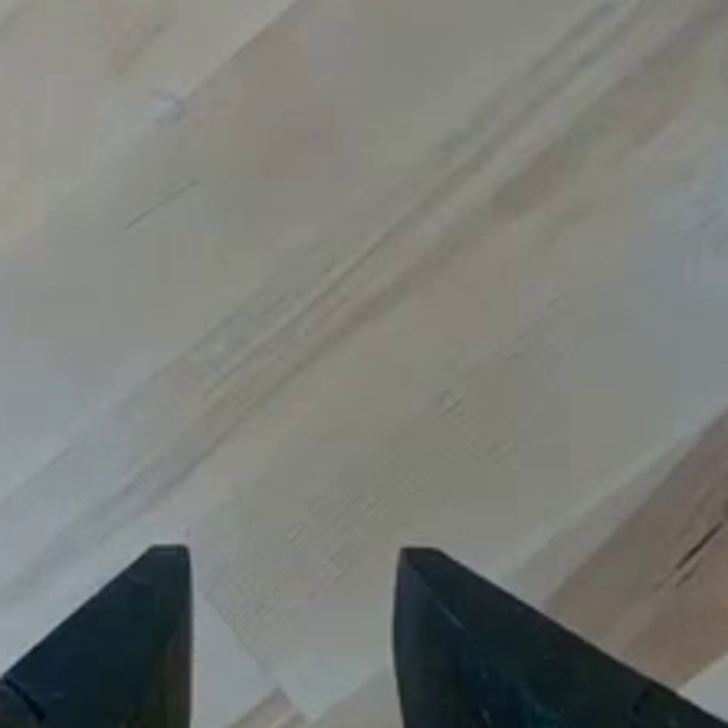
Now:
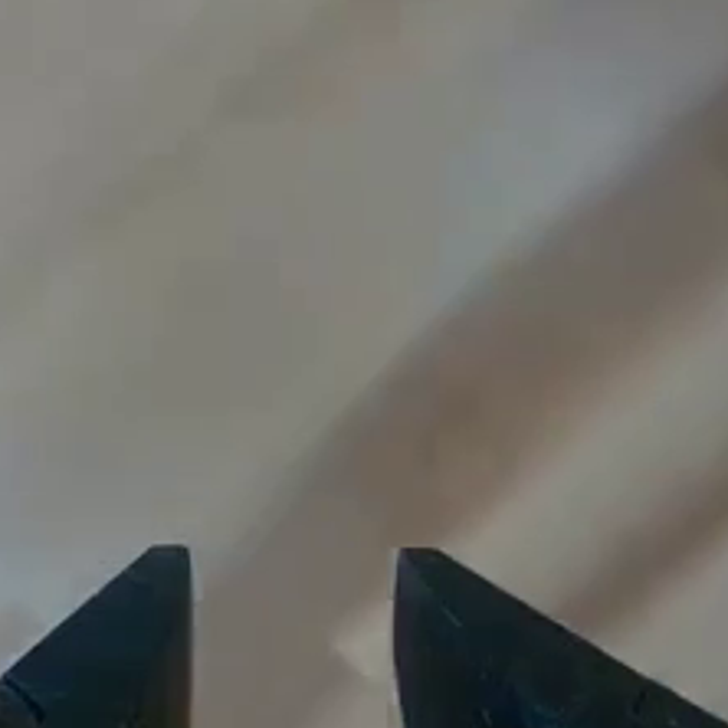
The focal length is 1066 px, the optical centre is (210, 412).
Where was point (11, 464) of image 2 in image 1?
[263, 537]
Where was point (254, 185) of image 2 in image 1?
[512, 270]
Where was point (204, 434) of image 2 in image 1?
[456, 516]
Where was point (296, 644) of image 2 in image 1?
out of view
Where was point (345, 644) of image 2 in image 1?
out of view
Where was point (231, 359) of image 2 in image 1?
[484, 442]
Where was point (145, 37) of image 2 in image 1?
[408, 128]
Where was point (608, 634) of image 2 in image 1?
out of view
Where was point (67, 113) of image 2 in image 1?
[329, 200]
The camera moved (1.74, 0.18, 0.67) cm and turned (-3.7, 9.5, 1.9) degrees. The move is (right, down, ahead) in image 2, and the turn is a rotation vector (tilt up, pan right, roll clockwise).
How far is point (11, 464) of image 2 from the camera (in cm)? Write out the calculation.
In image 1: (263, 537)
Lens distortion: small
With the camera's turn undone = (263, 537) rotated by (3.7, -9.5, -1.9) degrees = (89, 469)
Disparity in x = 89 - 11 = 78 px
Pixels from centre = 89 - 210 = -121 px
Depth = (focal length * move right - pixels from centre * move ahead) / disparity = (1066 * 1.74 - (-121) * 0.67) / 78 = (1854.84 - (-81.07)) / 78 = 1935.91 / 78 = 24.8 cm
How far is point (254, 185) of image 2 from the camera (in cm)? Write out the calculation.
In image 1: (512, 270)
Lens distortion: small
With the camera's turn undone = (512, 270) rotated by (3.7, -9.5, -1.9) degrees = (324, 198)
Disparity in x = 324 - 254 = 70 px
Pixels from centre = 324 - 210 = 114 px
Depth = (focal length * move right - pixels from centre * move ahead) / disparity = (1066 * 1.74 - 114 * 0.67) / 70 = (1854.84 - 76.38) / 70 = 1778.46 / 70 = 25.4 cm
